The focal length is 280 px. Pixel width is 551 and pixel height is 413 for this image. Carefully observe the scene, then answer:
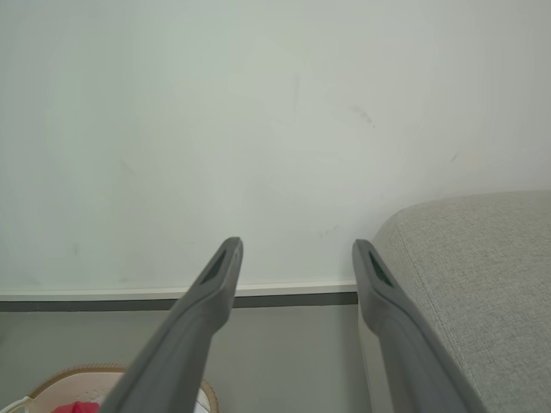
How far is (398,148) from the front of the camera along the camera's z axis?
0.47 meters

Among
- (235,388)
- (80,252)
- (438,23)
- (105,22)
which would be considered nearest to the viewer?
(438,23)

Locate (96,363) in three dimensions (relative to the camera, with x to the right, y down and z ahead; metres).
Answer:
(-0.388, 0.340, 0.602)

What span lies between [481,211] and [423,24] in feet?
0.91

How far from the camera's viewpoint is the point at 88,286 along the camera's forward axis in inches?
28.22

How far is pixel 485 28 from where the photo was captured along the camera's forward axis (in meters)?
0.38

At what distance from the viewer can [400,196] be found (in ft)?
1.68

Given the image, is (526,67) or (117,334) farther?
(117,334)

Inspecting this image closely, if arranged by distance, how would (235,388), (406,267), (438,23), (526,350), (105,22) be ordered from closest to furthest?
(526,350), (406,267), (438,23), (105,22), (235,388)

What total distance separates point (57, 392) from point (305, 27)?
658 millimetres

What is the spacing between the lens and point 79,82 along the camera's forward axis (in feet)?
1.60

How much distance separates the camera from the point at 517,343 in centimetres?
17.1

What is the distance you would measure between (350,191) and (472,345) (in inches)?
14.07

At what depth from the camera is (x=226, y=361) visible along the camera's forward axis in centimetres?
56.6

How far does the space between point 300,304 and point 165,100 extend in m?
0.51

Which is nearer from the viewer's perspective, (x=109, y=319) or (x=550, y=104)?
(x=550, y=104)

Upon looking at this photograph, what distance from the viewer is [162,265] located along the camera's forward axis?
0.66 meters

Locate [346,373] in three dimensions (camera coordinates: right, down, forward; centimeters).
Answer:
(13.5, 32.2, 50.4)

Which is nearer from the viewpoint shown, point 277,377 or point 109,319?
point 277,377

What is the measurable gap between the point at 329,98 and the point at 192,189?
298 millimetres

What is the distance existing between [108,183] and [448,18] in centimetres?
63.4

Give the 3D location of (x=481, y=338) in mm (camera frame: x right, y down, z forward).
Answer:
(154, 99, 187)

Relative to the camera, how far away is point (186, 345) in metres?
0.07
